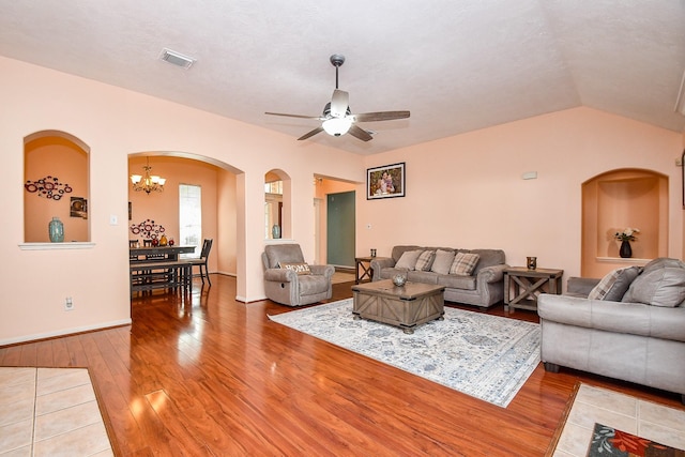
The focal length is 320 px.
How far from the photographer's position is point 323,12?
2.57 metres

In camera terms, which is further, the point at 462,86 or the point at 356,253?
the point at 356,253

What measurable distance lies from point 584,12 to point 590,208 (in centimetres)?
408

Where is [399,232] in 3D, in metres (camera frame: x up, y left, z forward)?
(-0.09, -1.23, 6.93)

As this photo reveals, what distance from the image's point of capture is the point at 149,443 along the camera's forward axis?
1.81m

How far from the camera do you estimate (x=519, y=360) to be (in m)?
2.93

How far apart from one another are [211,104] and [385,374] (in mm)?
4145

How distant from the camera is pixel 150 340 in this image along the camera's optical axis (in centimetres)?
348

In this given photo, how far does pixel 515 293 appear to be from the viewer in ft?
16.9

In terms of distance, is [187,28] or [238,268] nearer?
[187,28]

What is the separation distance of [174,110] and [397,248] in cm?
458

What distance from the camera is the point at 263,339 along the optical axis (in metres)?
3.51

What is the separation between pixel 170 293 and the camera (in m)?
6.14

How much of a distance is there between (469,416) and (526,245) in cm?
396

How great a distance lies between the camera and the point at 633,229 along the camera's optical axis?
201 inches

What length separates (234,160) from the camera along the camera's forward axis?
517 cm

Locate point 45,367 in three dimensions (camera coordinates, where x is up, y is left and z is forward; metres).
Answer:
(-1.22, 2.61, 2.83)

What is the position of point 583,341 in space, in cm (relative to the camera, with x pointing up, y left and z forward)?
(-90, -192, 255)

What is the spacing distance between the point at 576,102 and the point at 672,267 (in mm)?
2879

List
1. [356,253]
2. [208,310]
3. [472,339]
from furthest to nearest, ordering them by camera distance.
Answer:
[356,253] → [208,310] → [472,339]

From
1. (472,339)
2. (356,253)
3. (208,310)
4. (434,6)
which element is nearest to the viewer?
(434,6)

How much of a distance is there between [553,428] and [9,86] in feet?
18.6

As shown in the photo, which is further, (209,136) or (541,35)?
(209,136)
